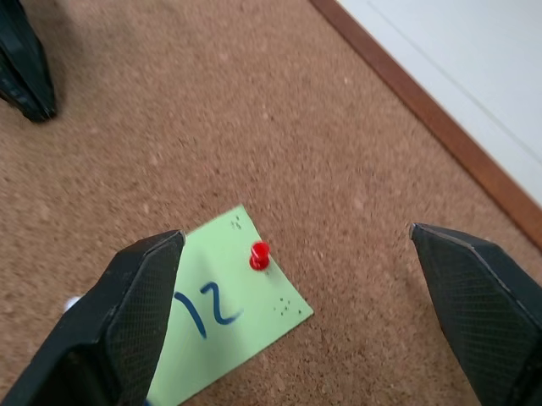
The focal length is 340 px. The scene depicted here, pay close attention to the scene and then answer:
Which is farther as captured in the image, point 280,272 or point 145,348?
point 280,272

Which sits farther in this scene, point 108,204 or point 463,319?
point 108,204

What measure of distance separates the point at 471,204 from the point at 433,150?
34 mm

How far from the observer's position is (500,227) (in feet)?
0.495

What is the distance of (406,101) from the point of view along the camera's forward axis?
0.189 meters

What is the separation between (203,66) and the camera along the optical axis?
19.0cm

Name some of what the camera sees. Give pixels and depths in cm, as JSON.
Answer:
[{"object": "red-headed pin", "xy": [258, 255], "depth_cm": 12.3}]

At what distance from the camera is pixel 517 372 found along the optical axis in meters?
0.059

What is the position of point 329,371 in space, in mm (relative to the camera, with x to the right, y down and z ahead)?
(23, 59, 114)

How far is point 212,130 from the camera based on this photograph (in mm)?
166

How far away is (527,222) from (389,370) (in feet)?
0.326

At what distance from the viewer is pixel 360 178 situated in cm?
15.9

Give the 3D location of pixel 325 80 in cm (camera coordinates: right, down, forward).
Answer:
(3.6, -7.2, 19.3)

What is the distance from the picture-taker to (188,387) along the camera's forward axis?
0.108 m

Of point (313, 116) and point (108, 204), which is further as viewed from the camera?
point (313, 116)

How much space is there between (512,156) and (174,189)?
0.183 meters

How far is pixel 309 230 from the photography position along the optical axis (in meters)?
0.142
